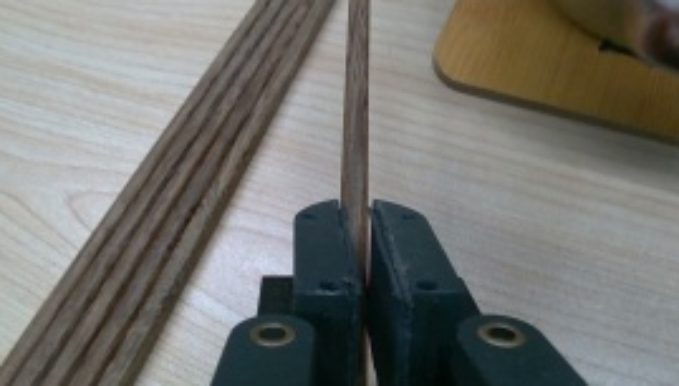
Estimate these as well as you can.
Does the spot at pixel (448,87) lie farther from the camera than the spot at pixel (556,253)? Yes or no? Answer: Yes.
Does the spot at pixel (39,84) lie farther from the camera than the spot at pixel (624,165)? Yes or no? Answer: Yes.
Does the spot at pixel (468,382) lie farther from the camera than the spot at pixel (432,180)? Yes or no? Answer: No.
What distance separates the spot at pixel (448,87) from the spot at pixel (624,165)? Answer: Roughly 5.4 centimetres.
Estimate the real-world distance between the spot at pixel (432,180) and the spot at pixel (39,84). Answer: Roughly 14.2 centimetres.
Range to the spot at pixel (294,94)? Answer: Roughly 17.6 centimetres.
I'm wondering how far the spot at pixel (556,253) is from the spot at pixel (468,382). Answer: Roughly 8.6 centimetres.
